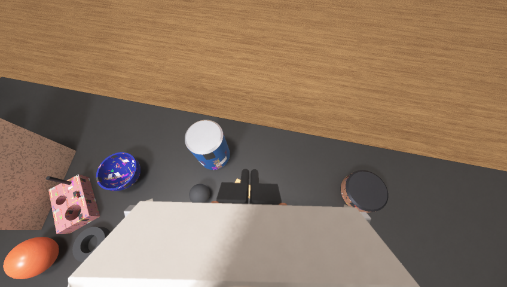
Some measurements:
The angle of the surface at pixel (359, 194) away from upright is 90 deg.
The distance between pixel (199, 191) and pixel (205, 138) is 11.2 cm.
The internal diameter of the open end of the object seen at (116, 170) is 7.6 cm.
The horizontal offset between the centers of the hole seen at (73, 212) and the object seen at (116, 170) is 11.2 cm.
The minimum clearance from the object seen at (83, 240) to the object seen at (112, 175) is 7.3 cm.
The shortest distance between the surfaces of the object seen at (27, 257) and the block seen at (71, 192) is 1.2 cm.
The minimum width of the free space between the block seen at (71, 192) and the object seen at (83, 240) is 1.8 cm.
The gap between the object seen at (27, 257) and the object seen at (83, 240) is 2.6 cm.
